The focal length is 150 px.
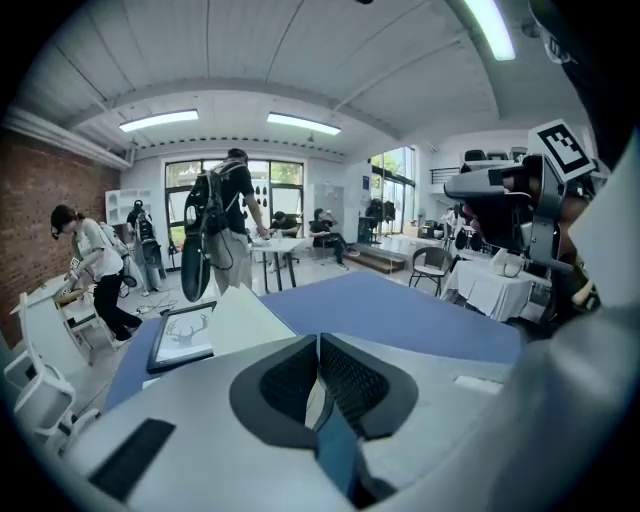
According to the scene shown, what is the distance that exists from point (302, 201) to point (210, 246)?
3.590 m

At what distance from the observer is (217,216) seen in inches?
33.28

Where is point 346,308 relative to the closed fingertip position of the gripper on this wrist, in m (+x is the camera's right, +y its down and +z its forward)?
(0.058, 0.079, 0.266)

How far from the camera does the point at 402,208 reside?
18.475 ft

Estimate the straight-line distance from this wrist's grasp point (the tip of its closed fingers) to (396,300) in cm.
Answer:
36.7

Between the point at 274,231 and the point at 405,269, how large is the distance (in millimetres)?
2904

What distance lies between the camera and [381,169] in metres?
4.846

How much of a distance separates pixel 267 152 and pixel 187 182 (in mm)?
2054

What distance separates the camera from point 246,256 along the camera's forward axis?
1.050m

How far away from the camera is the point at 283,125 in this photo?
93.75 inches

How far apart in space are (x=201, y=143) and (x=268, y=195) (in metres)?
2.029

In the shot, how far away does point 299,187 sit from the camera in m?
4.000

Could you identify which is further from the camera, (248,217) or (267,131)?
(248,217)

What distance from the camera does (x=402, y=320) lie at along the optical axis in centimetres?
32.0

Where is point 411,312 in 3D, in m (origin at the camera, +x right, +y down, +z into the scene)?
(0.233, 0.142, 0.344)

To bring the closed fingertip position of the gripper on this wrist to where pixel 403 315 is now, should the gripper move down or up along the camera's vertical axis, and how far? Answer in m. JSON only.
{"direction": "down", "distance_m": 0.091}

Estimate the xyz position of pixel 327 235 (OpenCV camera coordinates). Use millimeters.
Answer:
(131, -455, 3081)

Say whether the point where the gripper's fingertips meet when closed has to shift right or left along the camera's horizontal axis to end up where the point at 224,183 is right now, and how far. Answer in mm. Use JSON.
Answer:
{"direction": "left", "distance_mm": 680}

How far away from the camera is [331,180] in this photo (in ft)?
13.760

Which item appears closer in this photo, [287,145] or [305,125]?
[305,125]

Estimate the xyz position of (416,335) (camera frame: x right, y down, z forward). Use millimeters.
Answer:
(204, 167, 271)

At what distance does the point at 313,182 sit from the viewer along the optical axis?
3.982m

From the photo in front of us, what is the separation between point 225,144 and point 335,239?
3.265 m

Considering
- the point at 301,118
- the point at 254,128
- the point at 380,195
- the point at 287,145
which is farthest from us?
the point at 380,195

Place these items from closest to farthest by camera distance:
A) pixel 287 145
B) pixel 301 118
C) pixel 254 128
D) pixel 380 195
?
pixel 301 118
pixel 254 128
pixel 287 145
pixel 380 195

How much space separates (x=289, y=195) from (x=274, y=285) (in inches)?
107.56

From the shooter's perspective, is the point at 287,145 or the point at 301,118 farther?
the point at 287,145
